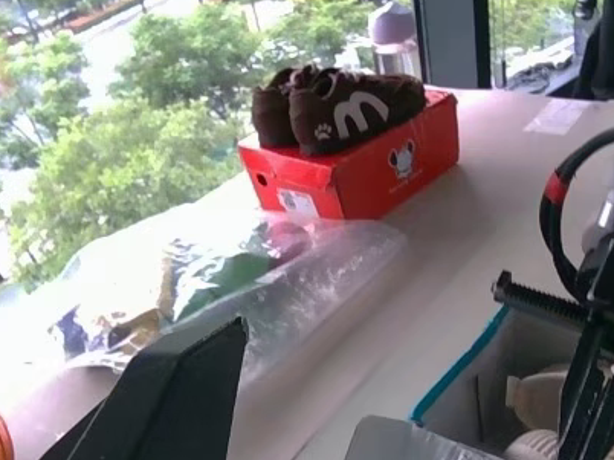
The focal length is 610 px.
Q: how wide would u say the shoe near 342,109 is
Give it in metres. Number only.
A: 0.063
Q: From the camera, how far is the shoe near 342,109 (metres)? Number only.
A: 0.552
